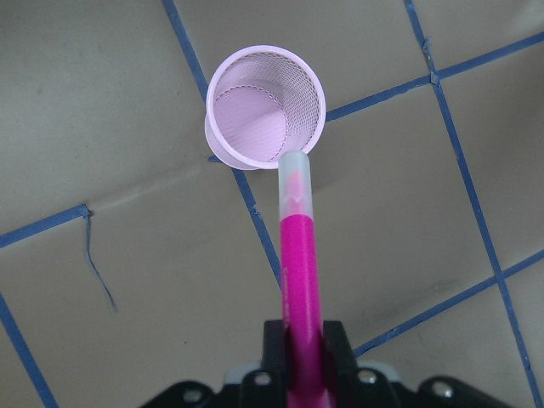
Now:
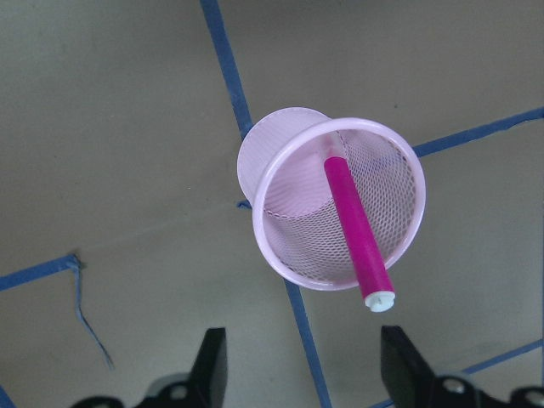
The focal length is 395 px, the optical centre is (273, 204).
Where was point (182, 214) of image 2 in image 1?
[166, 168]
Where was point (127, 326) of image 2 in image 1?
[127, 268]
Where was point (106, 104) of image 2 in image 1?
[109, 89]
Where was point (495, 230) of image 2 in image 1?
[419, 174]
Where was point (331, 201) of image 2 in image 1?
[278, 150]
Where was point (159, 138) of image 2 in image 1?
[146, 111]
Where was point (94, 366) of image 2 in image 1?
[100, 308]
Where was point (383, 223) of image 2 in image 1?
[305, 130]
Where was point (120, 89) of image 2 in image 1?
[118, 78]
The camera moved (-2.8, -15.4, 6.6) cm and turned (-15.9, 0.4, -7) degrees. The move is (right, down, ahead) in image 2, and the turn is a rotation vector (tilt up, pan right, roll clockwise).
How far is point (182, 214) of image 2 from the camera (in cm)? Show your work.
Match in image 1: (166, 168)
Lens distortion: small
With the camera's turn undone = (166, 168) rotated by (15.9, -0.4, 7) degrees = (168, 37)
Parallax in y = 37 − 214 = -177 px
Pixels from centre = 37 − 204 = -167 px
Depth = (focal length × move down − pixels from centre × move ahead) ÷ parallax = (395 × (-15.4) − (-167) × 6.6) ÷ (-177) = (-6083 − (-1102.2)) ÷ (-177) = -4980.8 ÷ (-177) = 28.1 cm
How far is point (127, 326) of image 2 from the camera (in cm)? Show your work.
Match in image 1: (127, 268)
Lens distortion: small
With the camera's turn undone = (127, 268) rotated by (15.9, -0.4, 7) degrees = (124, 139)
Parallax in y = 139 − 326 = -187 px
Pixels from centre = 139 − 204 = -65 px
Depth = (focal length × move down − pixels from centre × move ahead) ÷ parallax = (395 × (-15.4) − (-65) × 6.6) ÷ (-187) = (-6083 − (-429)) ÷ (-187) = -5654 ÷ (-187) = 30.2 cm
